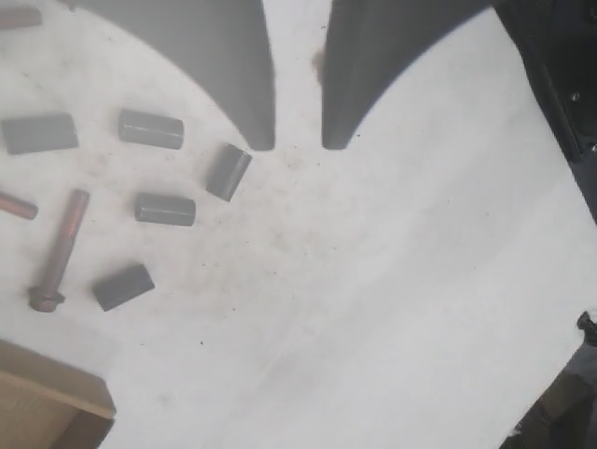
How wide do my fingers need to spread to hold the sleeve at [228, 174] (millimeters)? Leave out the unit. 19
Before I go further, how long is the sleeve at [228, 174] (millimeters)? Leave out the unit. 34
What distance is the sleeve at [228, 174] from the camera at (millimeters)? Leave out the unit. 296
